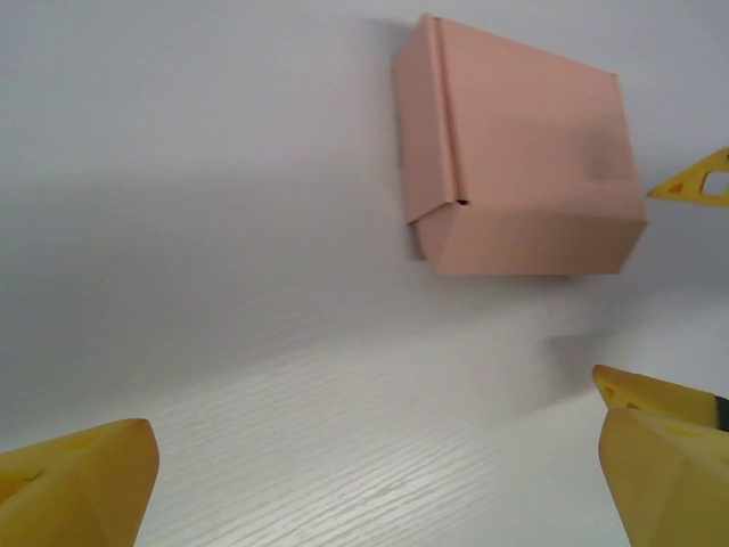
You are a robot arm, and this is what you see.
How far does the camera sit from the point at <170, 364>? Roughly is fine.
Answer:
Approximately 0.18 m.
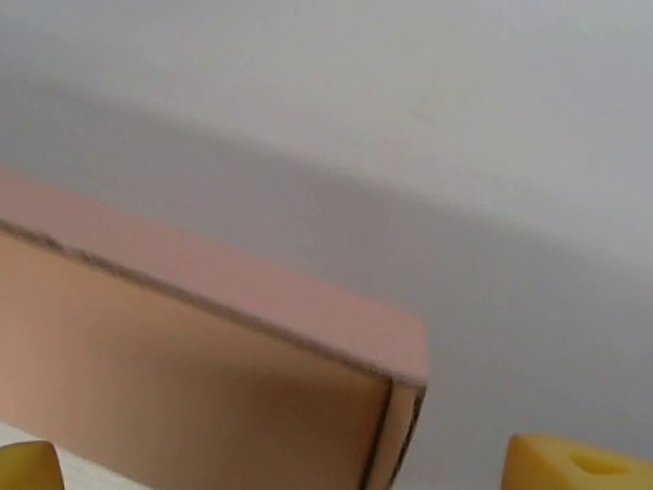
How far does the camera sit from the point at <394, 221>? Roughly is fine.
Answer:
Approximately 0.24 m.
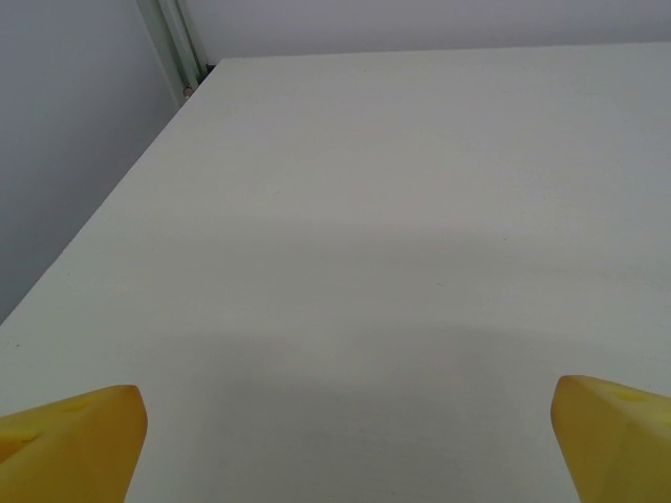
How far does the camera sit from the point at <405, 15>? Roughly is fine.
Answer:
Approximately 0.41 m.
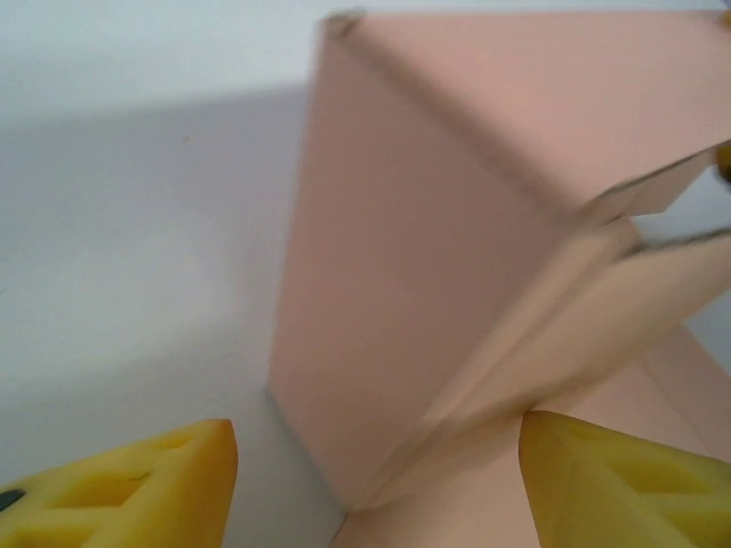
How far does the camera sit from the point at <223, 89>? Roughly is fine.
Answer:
Approximately 0.17 m.
